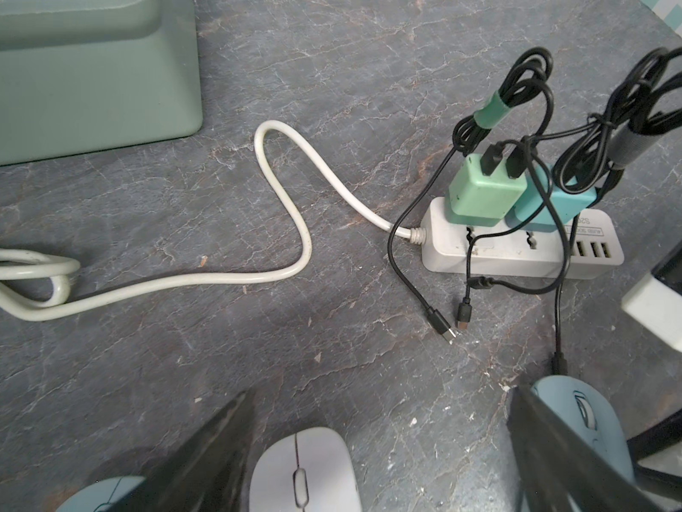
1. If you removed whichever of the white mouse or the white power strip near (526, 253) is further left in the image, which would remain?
the white power strip
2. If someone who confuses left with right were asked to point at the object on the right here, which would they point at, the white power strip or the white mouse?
the white mouse
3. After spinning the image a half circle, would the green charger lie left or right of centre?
left
